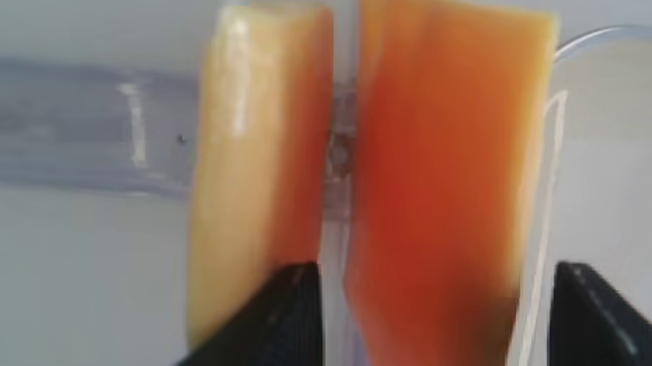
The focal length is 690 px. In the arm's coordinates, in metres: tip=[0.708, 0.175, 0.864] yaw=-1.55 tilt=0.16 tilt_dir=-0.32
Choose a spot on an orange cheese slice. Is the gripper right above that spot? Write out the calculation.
Orange cheese slice: pixel (443, 234)
Going straight down, the gripper lands at: (436, 292)
Gap right in the picture: about 0.001 m
Gap up in the picture: about 0.011 m
Picture right, in the arm's axes = (cos(yaw), sin(yaw)) = (cos(-1.55), sin(-1.55)) = (0.021, -1.000)
Picture up, in the arm's axes = (-sin(yaw), cos(yaw)) = (1.000, 0.021)
Move = gap right * picture right + gap up * picture up = 0.001 * (0.021, -1.000) + 0.011 * (1.000, 0.021) = (0.011, -0.001) m
Goal = tip + move = (0.708, 0.175) + (0.011, -0.001) = (0.719, 0.174) m
Distance to move = sqrt(0.011^2 + (-0.001)^2) = 0.011 m
Lined up (within 0.02 m)? 0.011 < 0.02, so yes
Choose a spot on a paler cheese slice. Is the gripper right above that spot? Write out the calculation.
Paler cheese slice: pixel (253, 178)
Going straight down, the gripper lands at: (436, 292)
Gap right in the picture: about -0.026 m
Gap up in the picture: about 0.028 m
Picture right, in the arm's axes = (cos(yaw), sin(yaw)) = (cos(-1.55), sin(-1.55)) = (0.021, -1.000)
Picture up, in the arm's axes = (-sin(yaw), cos(yaw)) = (1.000, 0.021)
Move = gap right * picture right + gap up * picture up = -0.026 * (0.021, -1.000) + 0.028 * (1.000, 0.021) = (0.027, 0.027) m
Goal = tip + move = (0.708, 0.175) + (0.027, 0.027) = (0.735, 0.202) m
Distance to move = sqrt(0.027^2 + 0.027^2) = 0.038 m
Lined up (within 0.02 m)? 0.038 >= 0.02, so no
